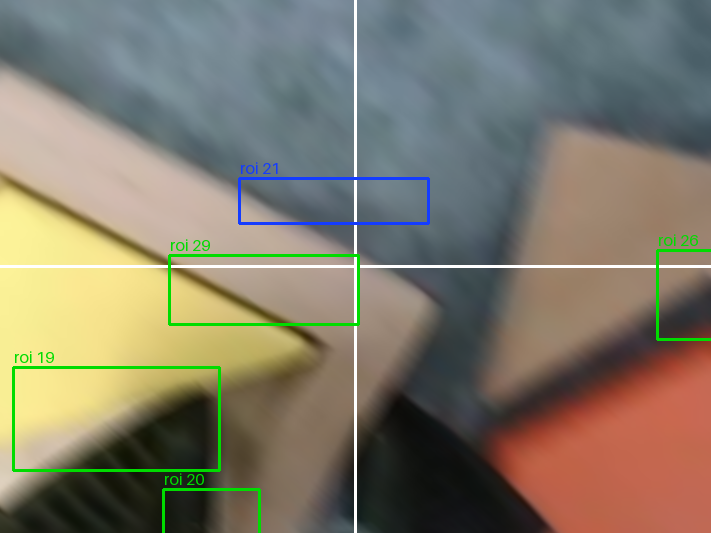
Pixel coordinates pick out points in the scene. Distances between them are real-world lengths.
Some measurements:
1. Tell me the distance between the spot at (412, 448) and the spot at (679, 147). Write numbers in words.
Five centimetres.
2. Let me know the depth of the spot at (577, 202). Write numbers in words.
Eleven centimetres.
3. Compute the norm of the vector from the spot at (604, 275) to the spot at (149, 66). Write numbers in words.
Six centimetres.
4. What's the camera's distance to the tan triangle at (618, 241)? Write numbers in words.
Twelve centimetres.
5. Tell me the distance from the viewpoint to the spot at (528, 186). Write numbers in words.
Twelve centimetres.
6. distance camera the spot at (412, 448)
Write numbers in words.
Eleven centimetres.
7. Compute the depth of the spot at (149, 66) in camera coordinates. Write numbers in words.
Eleven centimetres.
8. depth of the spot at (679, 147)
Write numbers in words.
Twelve centimetres.
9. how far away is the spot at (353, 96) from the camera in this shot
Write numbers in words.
Twelve centimetres.
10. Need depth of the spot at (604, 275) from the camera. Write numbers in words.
Twelve centimetres.
